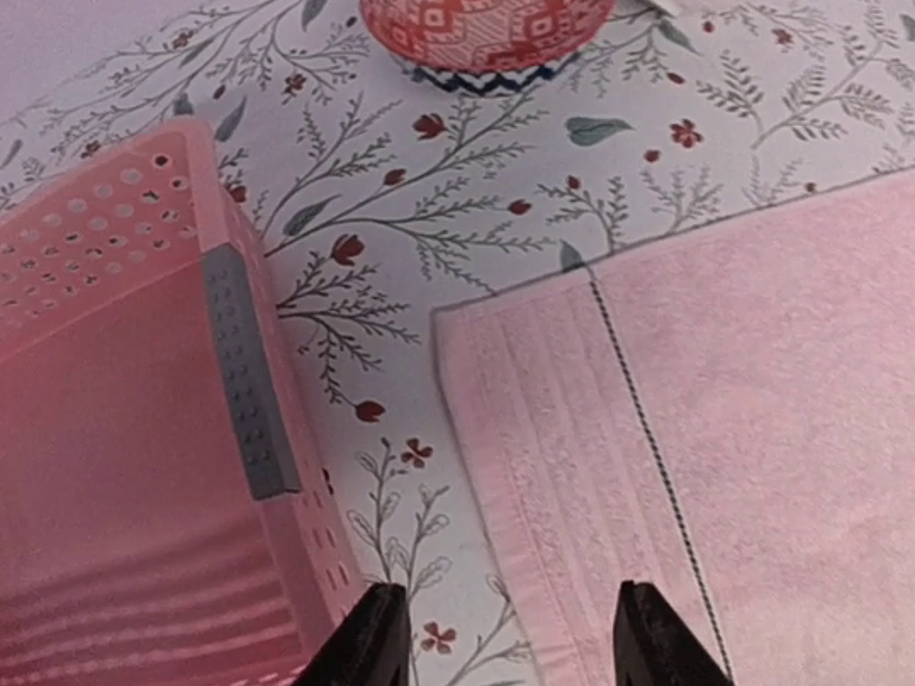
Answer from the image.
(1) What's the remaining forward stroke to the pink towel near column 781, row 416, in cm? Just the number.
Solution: 12.2
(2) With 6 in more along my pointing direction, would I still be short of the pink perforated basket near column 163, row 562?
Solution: No
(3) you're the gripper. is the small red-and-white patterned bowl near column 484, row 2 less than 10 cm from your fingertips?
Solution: No
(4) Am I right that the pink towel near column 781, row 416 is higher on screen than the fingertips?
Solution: Yes
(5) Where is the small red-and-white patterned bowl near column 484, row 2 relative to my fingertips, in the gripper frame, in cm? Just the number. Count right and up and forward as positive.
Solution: -1.5, 11.9, 26.3
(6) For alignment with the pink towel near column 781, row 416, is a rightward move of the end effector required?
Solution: Yes
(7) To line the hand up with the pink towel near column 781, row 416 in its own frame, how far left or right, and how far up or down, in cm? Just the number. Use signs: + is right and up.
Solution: 11.4, -4.8
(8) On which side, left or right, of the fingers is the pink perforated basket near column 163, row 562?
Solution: left
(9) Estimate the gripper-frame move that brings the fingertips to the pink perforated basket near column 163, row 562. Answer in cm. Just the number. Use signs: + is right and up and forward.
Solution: -15.5, -10.3, 8.0
